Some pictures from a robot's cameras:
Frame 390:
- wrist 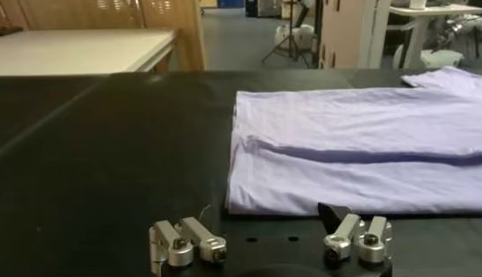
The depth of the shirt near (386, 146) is 35.7 centimetres.
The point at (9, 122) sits 47.9 centimetres from the camera.
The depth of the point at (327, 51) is 174.3 centimetres.
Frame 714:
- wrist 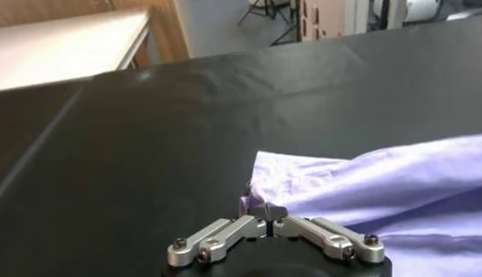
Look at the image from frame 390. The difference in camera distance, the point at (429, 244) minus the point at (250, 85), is -32.8 centimetres.
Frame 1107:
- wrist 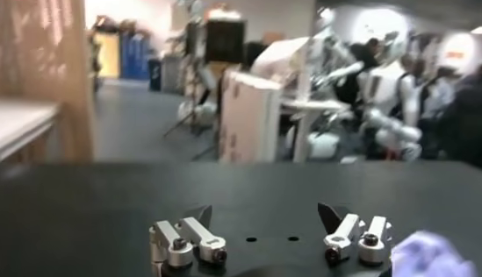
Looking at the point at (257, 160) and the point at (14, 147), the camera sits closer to the point at (14, 147).
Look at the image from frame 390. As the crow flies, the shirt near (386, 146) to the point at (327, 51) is 152.8 centimetres.
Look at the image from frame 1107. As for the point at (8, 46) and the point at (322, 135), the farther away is the point at (322, 135).
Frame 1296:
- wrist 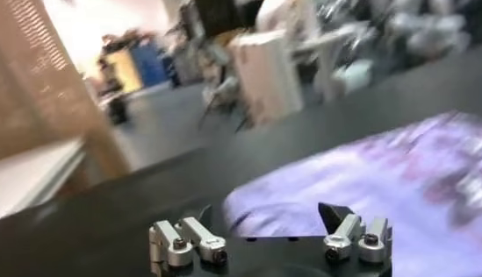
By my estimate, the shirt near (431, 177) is 23.5 centimetres from the camera.
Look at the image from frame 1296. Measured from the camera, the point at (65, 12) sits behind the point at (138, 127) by 130.1 centimetres.
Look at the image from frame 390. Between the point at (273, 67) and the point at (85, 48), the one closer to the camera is the point at (85, 48).
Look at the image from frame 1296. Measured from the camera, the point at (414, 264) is 19.3 centimetres away.
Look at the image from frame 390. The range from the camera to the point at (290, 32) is 319.3 centimetres.
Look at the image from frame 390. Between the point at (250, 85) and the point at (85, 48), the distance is 63.7 centimetres.
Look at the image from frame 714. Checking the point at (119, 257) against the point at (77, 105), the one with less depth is the point at (119, 257).
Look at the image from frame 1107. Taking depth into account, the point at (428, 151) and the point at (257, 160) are 259.0 centimetres apart.
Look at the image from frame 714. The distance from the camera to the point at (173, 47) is 107.5 centimetres.
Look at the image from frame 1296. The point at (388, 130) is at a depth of 41.5 centimetres.
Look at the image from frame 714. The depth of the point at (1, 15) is 120.3 centimetres.
